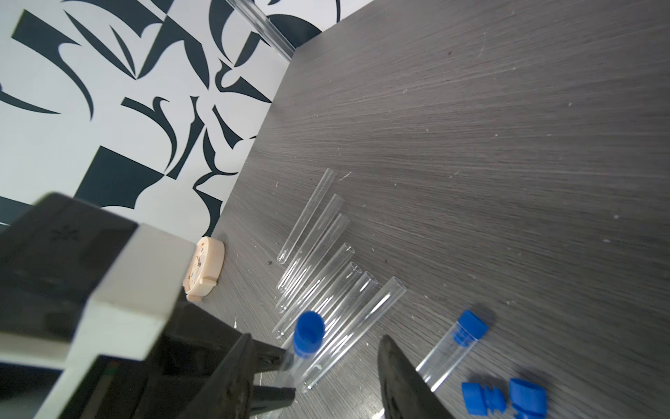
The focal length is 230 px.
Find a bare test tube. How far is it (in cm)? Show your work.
Position in the image: (324, 184)
Endpoints: (279, 263), (332, 170)
Span in pixels = √((332 − 279)² + (263 − 170)²) = 107 px
Physical span ≈ 16.0 cm
Distance from the camera = focal length × physical span ÷ span in pixels = 230 × 16.0 ÷ 107 = 34.4 cm
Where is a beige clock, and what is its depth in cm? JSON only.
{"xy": [203, 272], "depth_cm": 50.6}
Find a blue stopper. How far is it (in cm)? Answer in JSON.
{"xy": [527, 393], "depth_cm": 12.8}
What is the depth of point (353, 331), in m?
0.236
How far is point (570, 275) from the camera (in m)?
0.141
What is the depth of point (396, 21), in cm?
37.5
